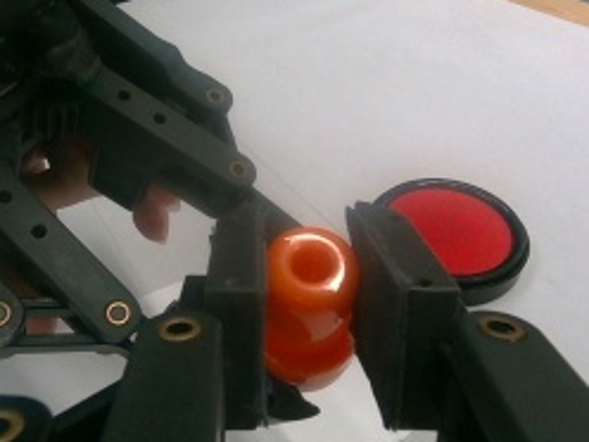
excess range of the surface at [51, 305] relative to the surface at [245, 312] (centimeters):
3.7
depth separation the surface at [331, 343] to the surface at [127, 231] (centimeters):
15.8
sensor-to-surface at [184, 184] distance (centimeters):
13.6
